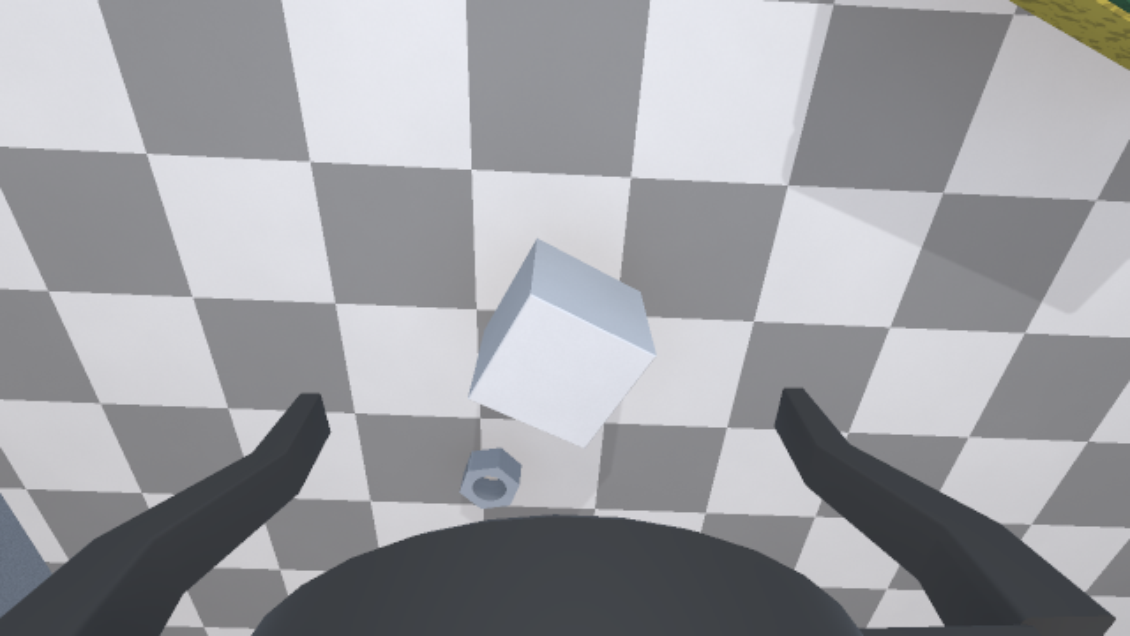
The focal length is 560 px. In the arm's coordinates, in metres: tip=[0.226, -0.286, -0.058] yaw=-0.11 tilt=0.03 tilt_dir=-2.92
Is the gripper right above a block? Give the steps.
Block: pixel (562, 347)
Spot straight below the gripper: (555, 355)
Gap right in the image ~ 0.002 m
Gap up in the image ~ 0.002 m
Image right, in the arm's axes = (cos(yaw), sin(yaw)) = (cos(-0.11), sin(-0.11)) = (0.994, -0.110)
Image up, in the arm's axes = (-sin(yaw), cos(yaw)) = (0.110, 0.994)
Move = gap right * image right + gap up * image up = 0.002 * (0.994, -0.110) + 0.002 * (0.110, 0.994) = (0.002, 0.002) m
Target = tip + move = (0.226, -0.286) + (0.002, 0.002) = (0.228, -0.284) m
Distance to move = sqrt(0.002**2 + 0.002**2) = 0.003 m
Lined up (within 0.02 m)? 0.003 < 0.02, so yes
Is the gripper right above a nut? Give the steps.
Nut: pixel (489, 486)
Spot straight below the gripper: (555, 355)
Gap right in the image ~ -0.025 m
Gap up in the image ~ -0.080 m
Image right, in the arm's axes = (cos(yaw), sin(yaw)) = (cos(-0.11), sin(-0.11)) = (0.994, -0.110)
Image up, in the arm's axes = (-sin(yaw), cos(yaw)) = (0.110, 0.994)
Move = gap right * image right + gap up * image up = -0.025 * (0.994, -0.110) + (-0.080) * (0.110, 0.994) = (-0.034, -0.077) m
Target = tip + move = (0.226, -0.286) + (-0.034, -0.077) = (0.192, -0.363) m
Distance to move = sqrt((-0.034)**2 + (-0.077)**2) = 0.084 m
Lined up (within 0.02 m)? 0.084 >= 0.02, so no
